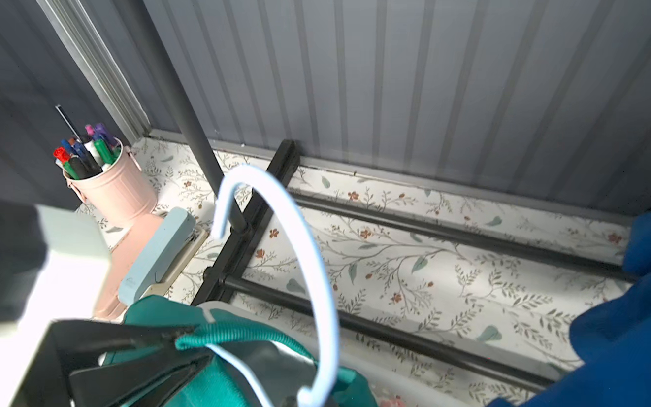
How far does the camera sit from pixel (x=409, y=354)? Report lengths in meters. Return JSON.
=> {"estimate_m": 0.406}
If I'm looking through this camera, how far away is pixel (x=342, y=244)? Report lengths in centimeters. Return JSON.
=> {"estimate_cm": 51.2}
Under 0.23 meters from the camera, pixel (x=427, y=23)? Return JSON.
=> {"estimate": false}
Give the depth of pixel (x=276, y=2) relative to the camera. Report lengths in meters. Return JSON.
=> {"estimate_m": 0.473}
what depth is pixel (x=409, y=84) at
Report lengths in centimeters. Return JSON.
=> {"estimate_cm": 49.1}
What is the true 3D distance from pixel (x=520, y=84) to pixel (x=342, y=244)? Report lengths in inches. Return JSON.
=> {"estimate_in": 12.1}
